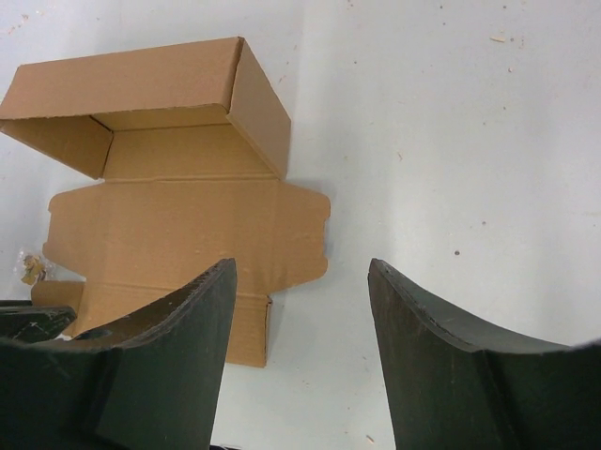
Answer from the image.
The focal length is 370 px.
Distance of the surface at (202, 295) from the lens? [mm]
Answer:
105 mm.
The surface at (210, 246) or the surface at (356, 294), which one's closer?
Answer:
The surface at (356, 294).
Between the surface at (356, 294) and the surface at (397, 248), how far is it? [mm]
Answer:
43 mm.
Figure out whether the surface at (149, 229) or the surface at (397, 248) is nearer the camera.
Answer:
The surface at (397, 248).
distance from camera to the surface at (177, 47)? [mm]
Answer:
229 mm.
